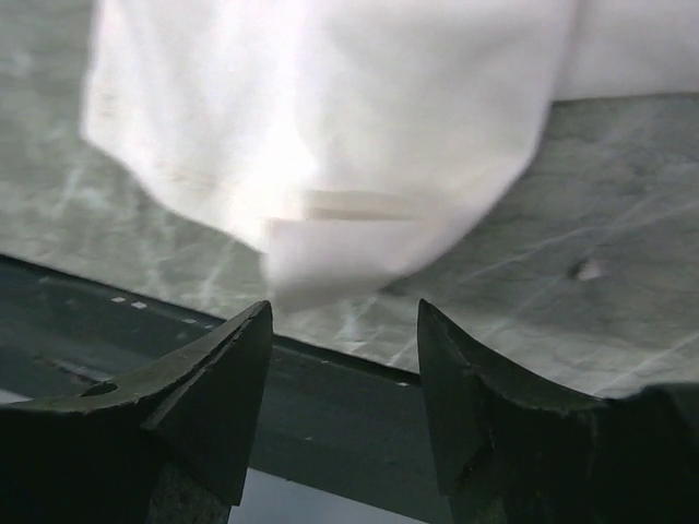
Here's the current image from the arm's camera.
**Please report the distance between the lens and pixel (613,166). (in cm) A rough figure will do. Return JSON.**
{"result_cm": 12}

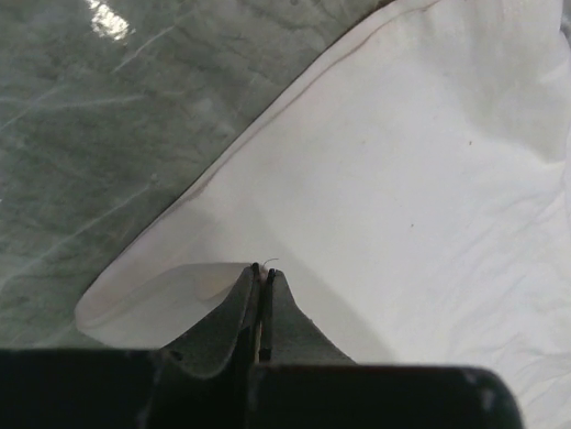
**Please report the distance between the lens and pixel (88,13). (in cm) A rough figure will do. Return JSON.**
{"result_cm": 16}

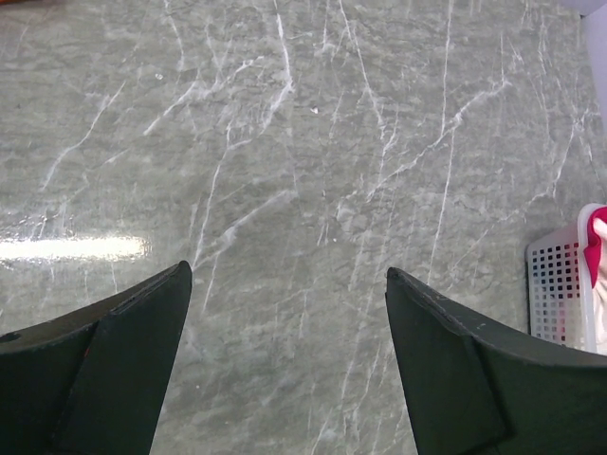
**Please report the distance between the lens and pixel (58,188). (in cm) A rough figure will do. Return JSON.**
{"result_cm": 33}

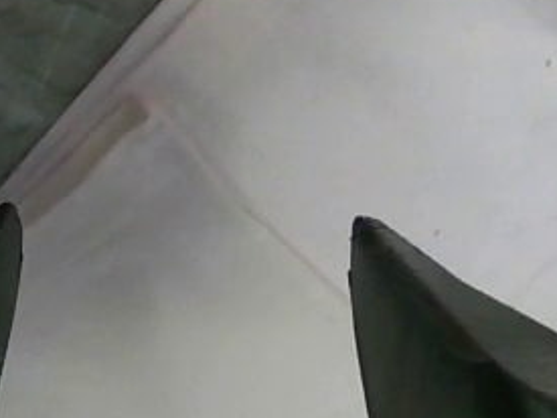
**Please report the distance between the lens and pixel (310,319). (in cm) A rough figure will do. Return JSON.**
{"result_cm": 27}

